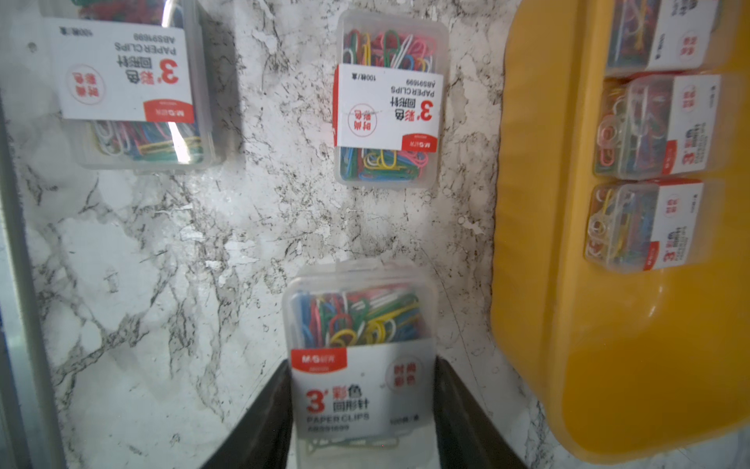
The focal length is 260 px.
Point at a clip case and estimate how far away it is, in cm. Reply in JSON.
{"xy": [359, 315], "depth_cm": 8.4}
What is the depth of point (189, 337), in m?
0.15
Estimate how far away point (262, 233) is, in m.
0.15
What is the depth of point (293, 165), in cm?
14.4
